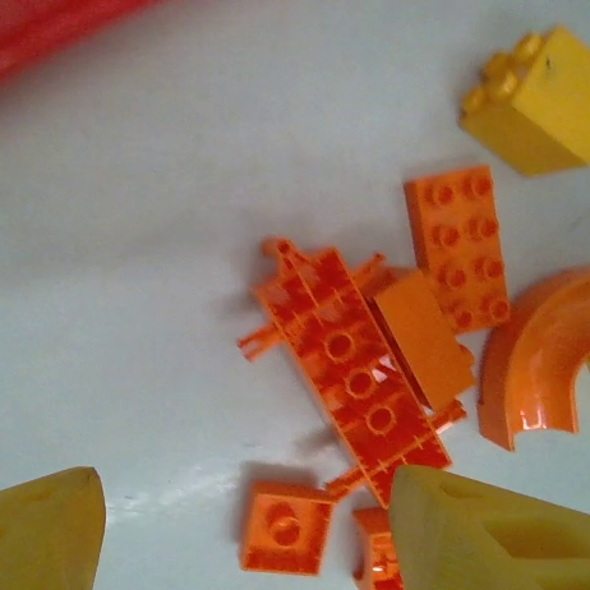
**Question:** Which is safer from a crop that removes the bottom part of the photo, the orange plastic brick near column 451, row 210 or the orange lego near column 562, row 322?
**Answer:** the orange plastic brick

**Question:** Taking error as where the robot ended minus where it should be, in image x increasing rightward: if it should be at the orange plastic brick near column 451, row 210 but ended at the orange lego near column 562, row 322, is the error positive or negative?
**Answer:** positive

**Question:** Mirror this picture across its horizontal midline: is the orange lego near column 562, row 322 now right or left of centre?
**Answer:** right

